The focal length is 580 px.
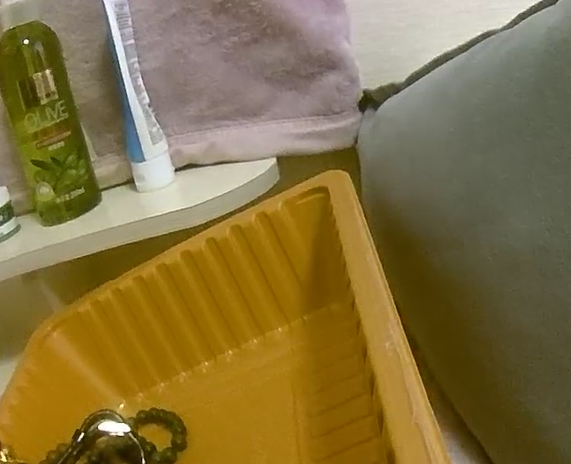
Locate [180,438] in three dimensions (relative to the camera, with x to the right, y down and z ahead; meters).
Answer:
(-0.051, 0.092, 0.255)

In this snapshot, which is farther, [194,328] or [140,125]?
[140,125]

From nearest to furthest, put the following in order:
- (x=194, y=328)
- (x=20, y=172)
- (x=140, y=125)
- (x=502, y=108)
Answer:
(x=502, y=108)
(x=194, y=328)
(x=140, y=125)
(x=20, y=172)

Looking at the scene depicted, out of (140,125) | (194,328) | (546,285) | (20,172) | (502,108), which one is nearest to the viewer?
(546,285)

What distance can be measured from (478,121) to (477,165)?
20mm

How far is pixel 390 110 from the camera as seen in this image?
337 mm

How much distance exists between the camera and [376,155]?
1.076ft

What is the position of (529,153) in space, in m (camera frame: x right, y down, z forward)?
(0.087, -0.031, 0.199)

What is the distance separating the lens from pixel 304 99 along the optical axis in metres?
0.390

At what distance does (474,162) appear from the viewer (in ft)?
0.751

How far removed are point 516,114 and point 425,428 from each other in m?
0.145

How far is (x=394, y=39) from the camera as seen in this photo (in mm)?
422

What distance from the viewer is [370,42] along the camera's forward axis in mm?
424

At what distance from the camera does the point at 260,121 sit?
0.395 m

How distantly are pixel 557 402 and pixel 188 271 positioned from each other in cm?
20.8

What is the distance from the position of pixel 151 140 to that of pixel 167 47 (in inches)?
2.54

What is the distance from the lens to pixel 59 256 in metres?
0.344

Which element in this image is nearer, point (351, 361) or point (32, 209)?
point (351, 361)

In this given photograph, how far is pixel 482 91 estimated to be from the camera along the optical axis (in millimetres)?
235

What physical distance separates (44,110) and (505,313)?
298 millimetres

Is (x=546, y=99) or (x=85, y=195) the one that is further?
(x=85, y=195)

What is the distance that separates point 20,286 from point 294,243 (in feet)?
0.868

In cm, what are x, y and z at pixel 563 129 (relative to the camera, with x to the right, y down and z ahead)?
(9.4, -3.9, 18.6)
